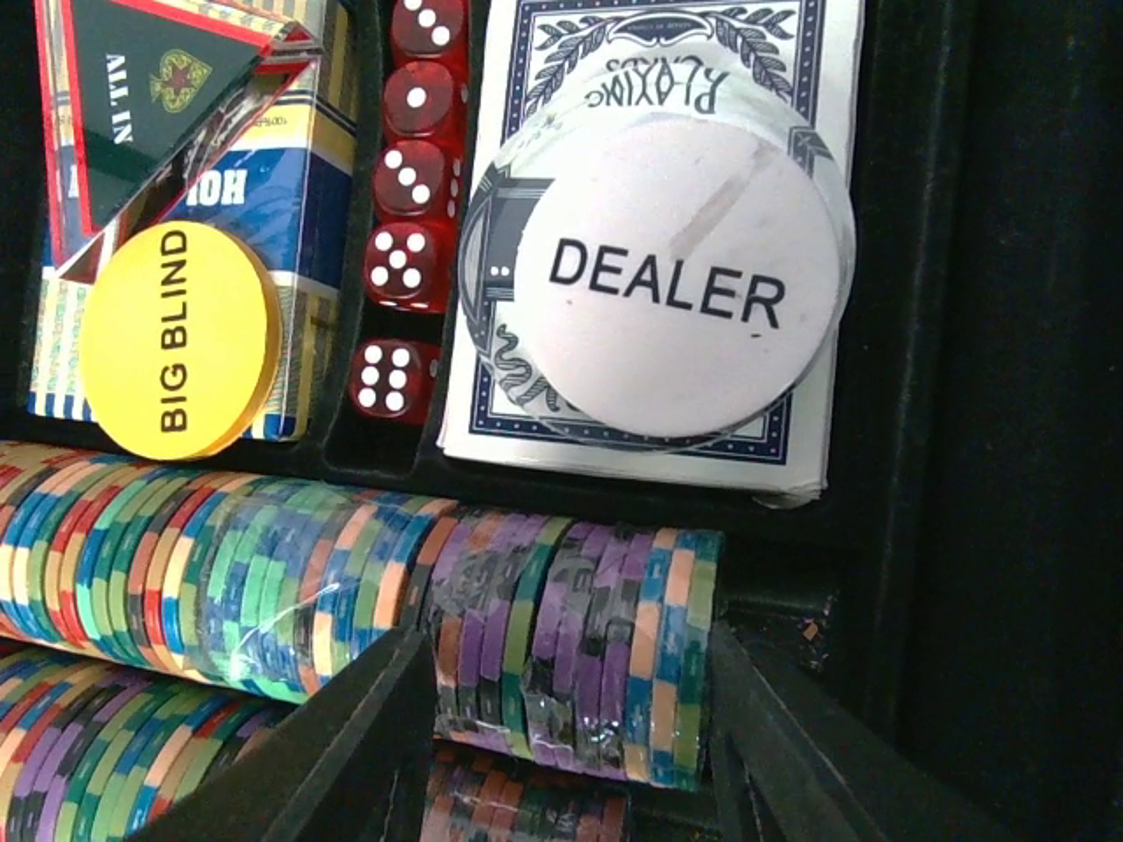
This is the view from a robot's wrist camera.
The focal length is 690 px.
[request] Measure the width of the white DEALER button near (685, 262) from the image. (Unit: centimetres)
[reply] roughly 4.7 cm
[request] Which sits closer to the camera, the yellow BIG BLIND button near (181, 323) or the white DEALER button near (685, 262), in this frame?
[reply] the white DEALER button
